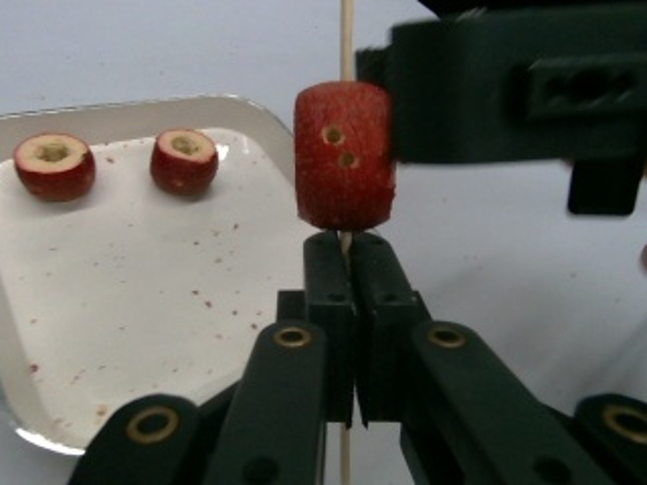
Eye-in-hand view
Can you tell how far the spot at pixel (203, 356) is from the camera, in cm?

15.5

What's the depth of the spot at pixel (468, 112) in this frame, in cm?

7.2

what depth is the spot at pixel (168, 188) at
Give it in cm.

19.2

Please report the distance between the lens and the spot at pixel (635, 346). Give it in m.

0.240

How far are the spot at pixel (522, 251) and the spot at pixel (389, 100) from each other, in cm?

21.9

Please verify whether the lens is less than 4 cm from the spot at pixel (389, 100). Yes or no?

No

